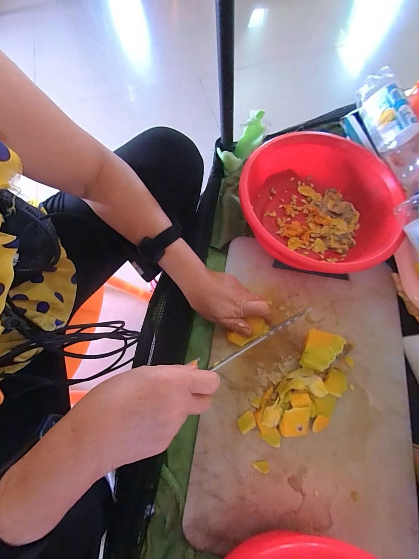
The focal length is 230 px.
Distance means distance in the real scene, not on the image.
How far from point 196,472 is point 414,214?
49.9cm

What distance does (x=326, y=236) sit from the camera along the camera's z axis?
0.458 meters

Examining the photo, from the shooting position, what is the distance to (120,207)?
0.316 m

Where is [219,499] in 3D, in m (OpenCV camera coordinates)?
(0.014, 0.309, 0.325)

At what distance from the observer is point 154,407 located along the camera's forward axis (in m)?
0.211

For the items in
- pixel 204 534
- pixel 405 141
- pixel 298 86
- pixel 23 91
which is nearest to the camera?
pixel 23 91

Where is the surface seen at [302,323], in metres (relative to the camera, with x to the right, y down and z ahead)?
(0.162, 0.077, 0.403)

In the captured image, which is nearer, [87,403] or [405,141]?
[87,403]

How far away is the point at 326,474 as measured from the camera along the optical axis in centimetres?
33.4

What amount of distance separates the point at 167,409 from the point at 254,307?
0.620 ft

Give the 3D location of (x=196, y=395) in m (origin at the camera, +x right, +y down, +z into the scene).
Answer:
(-0.013, 0.118, 0.236)

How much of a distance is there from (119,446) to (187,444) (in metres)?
0.194

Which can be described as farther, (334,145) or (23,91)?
(334,145)

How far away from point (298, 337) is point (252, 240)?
201mm

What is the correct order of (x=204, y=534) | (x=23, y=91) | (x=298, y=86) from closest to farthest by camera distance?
(x=23, y=91) → (x=204, y=534) → (x=298, y=86)

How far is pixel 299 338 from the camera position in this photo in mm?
396

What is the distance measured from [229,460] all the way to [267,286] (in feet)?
0.913

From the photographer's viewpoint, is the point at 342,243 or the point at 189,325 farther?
the point at 342,243

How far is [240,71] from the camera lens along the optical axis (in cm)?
114.2

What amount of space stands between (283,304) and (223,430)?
0.741 feet

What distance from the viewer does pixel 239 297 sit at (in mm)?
357

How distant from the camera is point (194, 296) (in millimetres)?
355

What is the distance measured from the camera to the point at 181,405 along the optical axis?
0.222 metres
